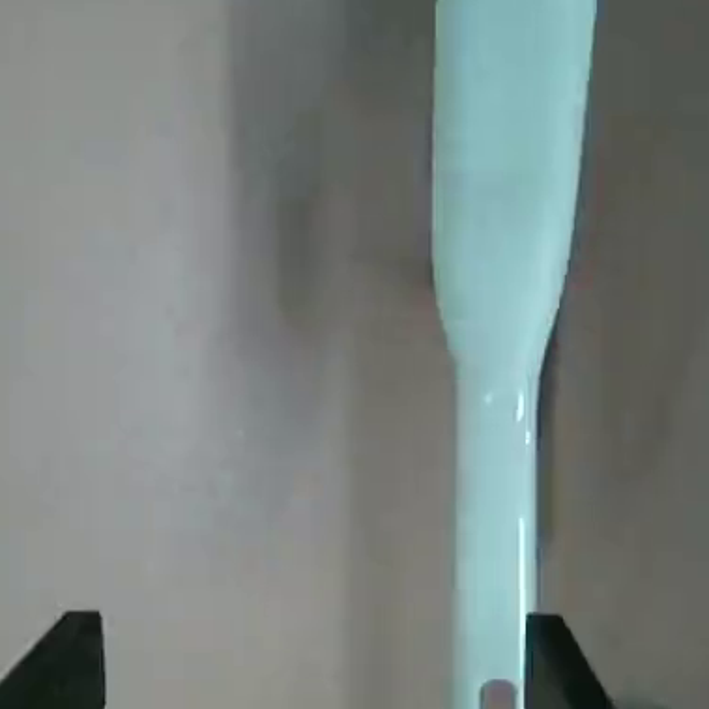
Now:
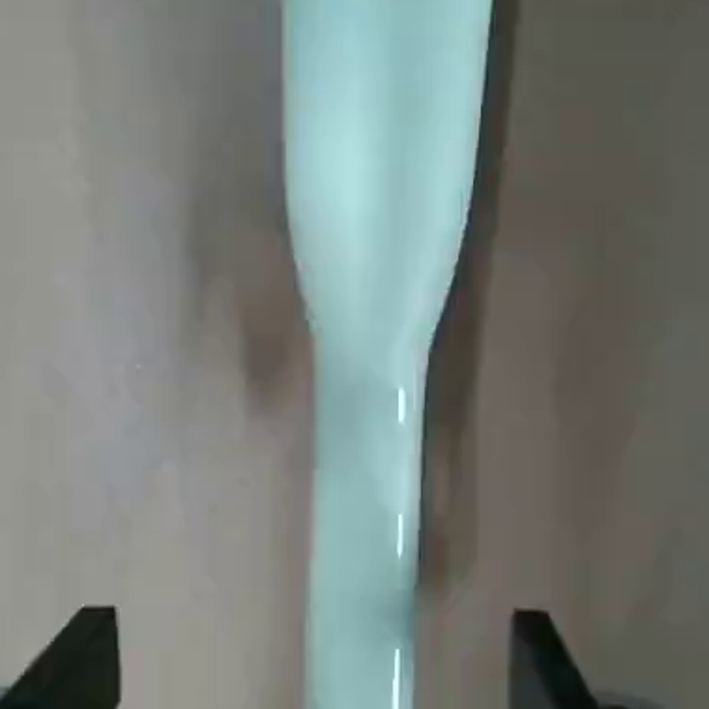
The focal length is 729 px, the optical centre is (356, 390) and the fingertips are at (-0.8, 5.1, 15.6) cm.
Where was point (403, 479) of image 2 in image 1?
[523, 464]
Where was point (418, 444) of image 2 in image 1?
[533, 435]
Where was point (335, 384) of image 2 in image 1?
[473, 394]
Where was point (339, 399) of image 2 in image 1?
[476, 405]
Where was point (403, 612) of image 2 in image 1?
[525, 568]
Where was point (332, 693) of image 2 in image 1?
[478, 624]
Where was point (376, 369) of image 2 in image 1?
[503, 378]
